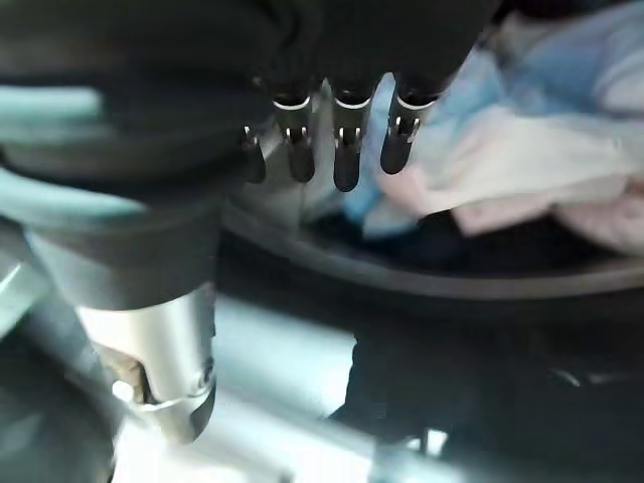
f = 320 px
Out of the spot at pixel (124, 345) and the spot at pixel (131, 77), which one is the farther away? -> spot at pixel (124, 345)
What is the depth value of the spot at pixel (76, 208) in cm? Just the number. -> 5
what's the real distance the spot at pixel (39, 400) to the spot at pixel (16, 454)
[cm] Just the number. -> 2
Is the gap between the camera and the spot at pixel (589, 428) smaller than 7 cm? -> no
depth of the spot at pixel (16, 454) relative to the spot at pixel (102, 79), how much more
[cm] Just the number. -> 9
